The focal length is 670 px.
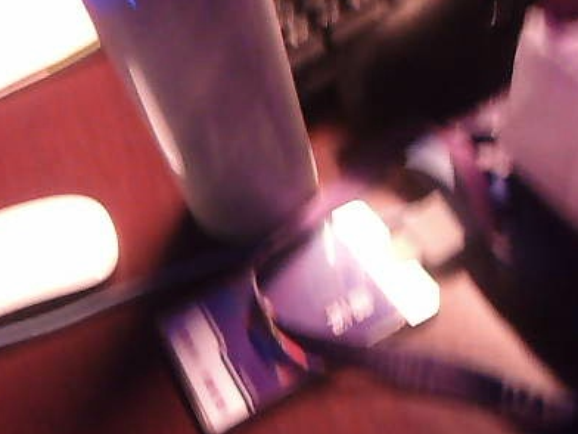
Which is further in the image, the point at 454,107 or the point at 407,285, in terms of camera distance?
the point at 454,107

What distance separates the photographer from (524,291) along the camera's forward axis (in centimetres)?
25.6

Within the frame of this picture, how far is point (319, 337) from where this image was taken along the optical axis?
0.27m

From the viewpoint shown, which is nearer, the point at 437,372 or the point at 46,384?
the point at 437,372

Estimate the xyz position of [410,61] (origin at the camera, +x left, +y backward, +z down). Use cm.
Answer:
(-5.5, -31.0, -7.0)

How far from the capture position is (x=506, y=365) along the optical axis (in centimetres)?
24.7

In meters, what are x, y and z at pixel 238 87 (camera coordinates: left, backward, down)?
(0.019, -0.250, -0.048)

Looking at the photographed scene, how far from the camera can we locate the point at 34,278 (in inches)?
12.28

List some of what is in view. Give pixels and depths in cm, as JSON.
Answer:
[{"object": "white mouse", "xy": [6, 266], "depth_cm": 32.0}, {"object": "small card", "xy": [279, 340], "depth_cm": 27.1}]

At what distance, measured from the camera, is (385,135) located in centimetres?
32.5

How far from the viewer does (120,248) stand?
0.33 m

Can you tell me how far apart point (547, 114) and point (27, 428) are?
0.772ft

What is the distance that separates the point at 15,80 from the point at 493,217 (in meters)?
0.33

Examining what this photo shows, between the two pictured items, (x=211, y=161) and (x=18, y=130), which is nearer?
(x=211, y=161)

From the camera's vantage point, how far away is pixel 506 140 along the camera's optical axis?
26.3 centimetres

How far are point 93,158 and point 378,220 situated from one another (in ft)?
0.58

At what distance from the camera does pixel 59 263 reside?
1.035 feet

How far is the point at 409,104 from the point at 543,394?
14.5cm
